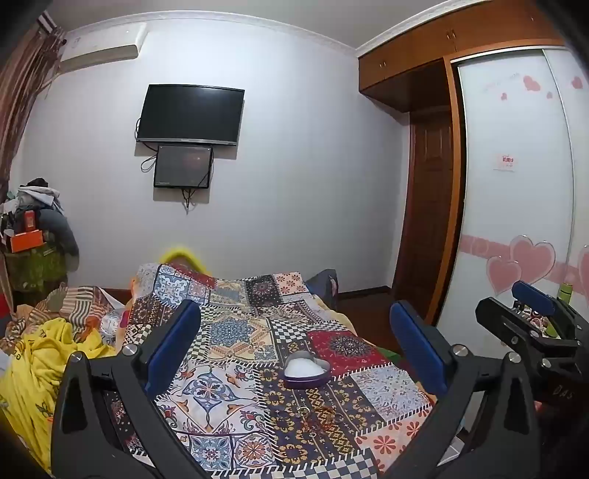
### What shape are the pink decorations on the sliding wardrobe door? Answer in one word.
Heart

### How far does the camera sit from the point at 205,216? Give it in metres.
1.52 meters

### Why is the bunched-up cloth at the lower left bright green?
The bunched-up cloth at the lower left is actually yellow.

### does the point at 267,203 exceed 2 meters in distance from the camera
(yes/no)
no

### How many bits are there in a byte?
Eight bits

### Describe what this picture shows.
A bedroom with a patchwork-covered bed, two dark screens on a white wall, a wardrobe with sliding doors and piles of clothes on the left, seen between dark gripper arms.

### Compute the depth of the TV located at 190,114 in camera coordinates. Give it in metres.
1.26 meters

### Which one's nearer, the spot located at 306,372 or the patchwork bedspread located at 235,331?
the spot located at 306,372

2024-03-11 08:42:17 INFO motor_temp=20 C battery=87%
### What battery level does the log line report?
The log line reports a battery level of 87%.

